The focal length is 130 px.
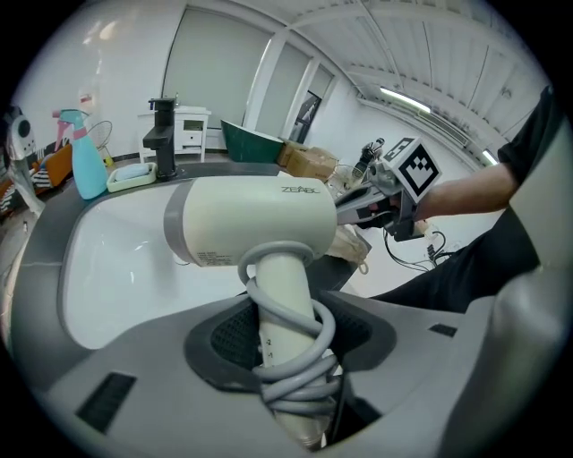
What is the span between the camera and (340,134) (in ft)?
11.577

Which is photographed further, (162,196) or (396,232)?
(162,196)

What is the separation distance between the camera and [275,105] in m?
2.228

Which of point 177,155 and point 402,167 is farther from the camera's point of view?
point 177,155

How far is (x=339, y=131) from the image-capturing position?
3.400 m

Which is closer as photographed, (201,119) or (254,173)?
(254,173)

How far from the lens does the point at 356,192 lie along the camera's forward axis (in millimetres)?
233

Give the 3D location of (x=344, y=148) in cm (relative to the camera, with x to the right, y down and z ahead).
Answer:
(187.3, -261.8, 382.3)

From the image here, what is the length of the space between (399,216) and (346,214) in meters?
0.086

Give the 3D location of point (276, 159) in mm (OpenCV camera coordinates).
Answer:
(-225, -1466, 2692)

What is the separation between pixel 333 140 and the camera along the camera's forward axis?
3581mm

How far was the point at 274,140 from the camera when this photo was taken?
7.080ft

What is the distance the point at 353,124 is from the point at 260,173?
4790 mm

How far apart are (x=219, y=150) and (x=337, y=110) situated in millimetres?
3236

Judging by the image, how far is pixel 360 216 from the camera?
0.201 meters

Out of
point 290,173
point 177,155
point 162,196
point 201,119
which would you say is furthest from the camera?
point 290,173

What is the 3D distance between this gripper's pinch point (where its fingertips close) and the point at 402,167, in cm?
19.7

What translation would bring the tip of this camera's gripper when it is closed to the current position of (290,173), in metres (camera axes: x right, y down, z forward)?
(0.071, -1.185, 2.584)

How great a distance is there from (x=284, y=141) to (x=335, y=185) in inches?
60.63

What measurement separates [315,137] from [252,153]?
6.862 ft

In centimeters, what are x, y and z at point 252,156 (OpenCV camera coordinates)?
(-59.9, -126.5, 219.1)

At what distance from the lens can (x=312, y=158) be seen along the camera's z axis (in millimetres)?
2350

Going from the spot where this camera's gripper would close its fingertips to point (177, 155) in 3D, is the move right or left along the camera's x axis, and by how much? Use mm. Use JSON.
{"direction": "left", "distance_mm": 1836}

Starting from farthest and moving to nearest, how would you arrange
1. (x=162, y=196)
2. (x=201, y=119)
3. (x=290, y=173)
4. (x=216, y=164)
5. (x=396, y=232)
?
(x=290, y=173), (x=201, y=119), (x=216, y=164), (x=162, y=196), (x=396, y=232)

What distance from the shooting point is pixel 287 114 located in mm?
2534

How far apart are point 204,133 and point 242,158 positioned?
738mm
